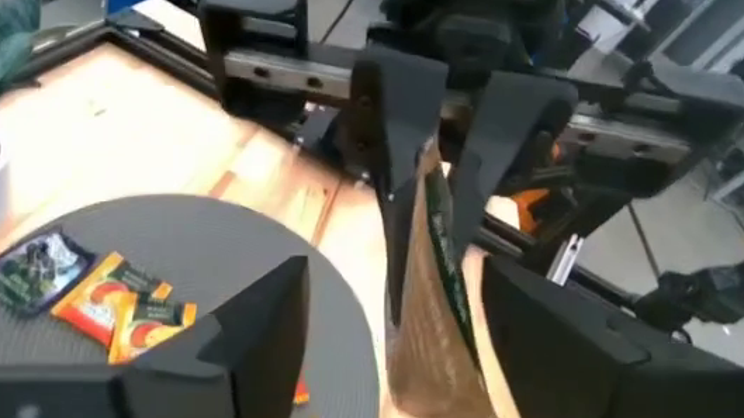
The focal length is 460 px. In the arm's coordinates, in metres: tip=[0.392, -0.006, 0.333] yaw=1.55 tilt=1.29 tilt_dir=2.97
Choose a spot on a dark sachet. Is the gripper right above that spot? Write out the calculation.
Dark sachet: pixel (33, 273)
Going straight down, the gripper lands at: (398, 279)
Offset right in the image ~ -0.162 m
Offset up in the image ~ 0.190 m
Image right, in the arm's axes = (cos(yaw), sin(yaw)) = (cos(1.55), sin(1.55)) = (0.021, 1.000)
Image up, in the arm's axes = (-sin(yaw), cos(yaw)) = (-1.000, 0.021)
Move = offset right * image right + offset up * image up = -0.162 * (0.021, 1.000) + 0.190 * (-1.000, 0.021) = (-0.193, -0.158) m
Target = tip + move = (0.392, -0.006) + (-0.193, -0.158) = (0.199, -0.164) m
Distance to move = sqrt((-0.193)**2 + (-0.158)**2) = 0.249 m
Lined up (within 0.02 m)? 0.249 >= 0.02, so no
